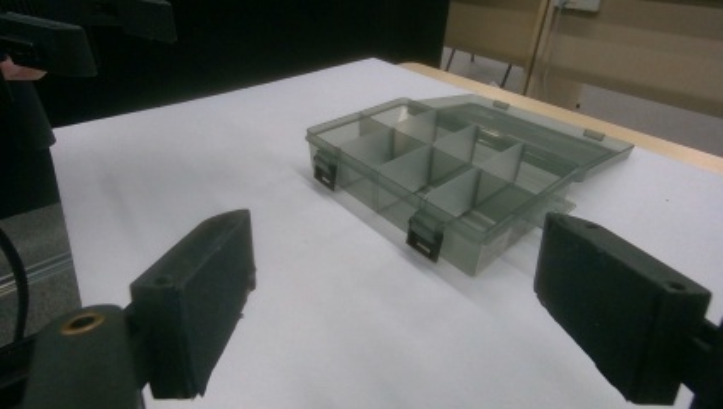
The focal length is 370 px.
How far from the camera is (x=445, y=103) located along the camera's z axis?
456 mm

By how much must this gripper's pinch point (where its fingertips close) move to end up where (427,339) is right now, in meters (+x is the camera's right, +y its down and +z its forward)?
(0.029, 0.071, 0.100)

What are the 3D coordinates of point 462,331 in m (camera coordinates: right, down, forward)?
(0.060, 0.075, 0.217)

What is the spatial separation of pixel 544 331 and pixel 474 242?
6.5cm

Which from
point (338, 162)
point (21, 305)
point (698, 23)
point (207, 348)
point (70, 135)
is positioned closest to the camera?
point (207, 348)

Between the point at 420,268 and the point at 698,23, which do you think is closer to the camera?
the point at 420,268

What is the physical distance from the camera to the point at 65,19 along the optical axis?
0.238 m

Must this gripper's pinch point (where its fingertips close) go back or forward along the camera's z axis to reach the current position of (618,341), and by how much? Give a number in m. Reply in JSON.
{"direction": "back", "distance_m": 0.047}

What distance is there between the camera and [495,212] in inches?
11.43

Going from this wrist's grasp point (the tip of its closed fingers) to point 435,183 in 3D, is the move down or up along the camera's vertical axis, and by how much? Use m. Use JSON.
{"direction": "up", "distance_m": 0.025}

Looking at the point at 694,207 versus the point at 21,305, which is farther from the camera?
the point at 21,305

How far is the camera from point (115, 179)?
0.353 metres

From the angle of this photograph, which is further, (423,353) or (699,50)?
(699,50)

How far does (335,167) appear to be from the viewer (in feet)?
1.039

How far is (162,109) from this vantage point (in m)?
0.489

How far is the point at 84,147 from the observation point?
1.325ft

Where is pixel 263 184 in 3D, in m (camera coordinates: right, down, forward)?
(-0.090, -0.018, 0.343)

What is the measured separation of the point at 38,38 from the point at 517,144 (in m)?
0.315

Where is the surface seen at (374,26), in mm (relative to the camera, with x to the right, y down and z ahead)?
(39, -512, 1063)

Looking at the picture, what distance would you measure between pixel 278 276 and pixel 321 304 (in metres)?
0.038

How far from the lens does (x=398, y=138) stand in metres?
0.344

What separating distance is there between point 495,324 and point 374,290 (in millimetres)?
76

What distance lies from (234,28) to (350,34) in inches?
12.79

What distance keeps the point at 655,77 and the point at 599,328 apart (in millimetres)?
1642

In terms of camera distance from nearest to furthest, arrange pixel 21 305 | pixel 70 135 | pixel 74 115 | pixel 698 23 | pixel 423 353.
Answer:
pixel 423 353, pixel 70 135, pixel 21 305, pixel 74 115, pixel 698 23

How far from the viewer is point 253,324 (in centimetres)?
22.1

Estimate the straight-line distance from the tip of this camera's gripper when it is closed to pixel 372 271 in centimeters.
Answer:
14.8
